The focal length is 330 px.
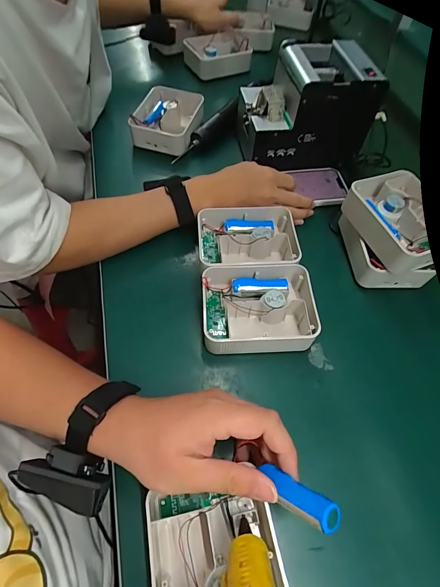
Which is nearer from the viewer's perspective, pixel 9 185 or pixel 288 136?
pixel 9 185

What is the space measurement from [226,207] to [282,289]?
14.1 centimetres

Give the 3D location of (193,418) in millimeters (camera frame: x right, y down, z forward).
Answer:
(-20, 97, 257)

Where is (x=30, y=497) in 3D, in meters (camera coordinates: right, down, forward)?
(-0.182, 0.196, 0.317)

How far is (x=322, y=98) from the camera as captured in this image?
447 mm

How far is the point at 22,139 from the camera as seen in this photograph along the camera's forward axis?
0.309 m

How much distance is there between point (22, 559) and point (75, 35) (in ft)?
1.686

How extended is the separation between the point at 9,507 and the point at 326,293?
407 millimetres

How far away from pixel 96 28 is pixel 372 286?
1.881 feet

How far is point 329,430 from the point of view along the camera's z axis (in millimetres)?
356

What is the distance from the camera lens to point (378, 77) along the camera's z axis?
17.46 inches

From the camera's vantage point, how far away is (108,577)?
1.151ft

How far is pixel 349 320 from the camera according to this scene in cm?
43.9

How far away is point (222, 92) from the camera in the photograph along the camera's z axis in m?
0.730

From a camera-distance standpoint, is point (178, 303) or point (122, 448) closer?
point (122, 448)

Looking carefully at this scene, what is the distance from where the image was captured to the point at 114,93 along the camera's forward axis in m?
0.810

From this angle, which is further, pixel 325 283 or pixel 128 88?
pixel 128 88

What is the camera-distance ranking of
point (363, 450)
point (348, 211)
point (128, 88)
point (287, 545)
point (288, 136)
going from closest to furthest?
point (287, 545), point (363, 450), point (348, 211), point (288, 136), point (128, 88)

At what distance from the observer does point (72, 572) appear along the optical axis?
303 millimetres

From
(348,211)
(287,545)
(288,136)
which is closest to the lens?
(287,545)

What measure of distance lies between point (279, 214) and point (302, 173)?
0.431 feet

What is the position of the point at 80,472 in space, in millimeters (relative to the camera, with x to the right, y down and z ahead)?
(-112, 143, 264)

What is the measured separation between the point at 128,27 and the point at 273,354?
72.5 cm
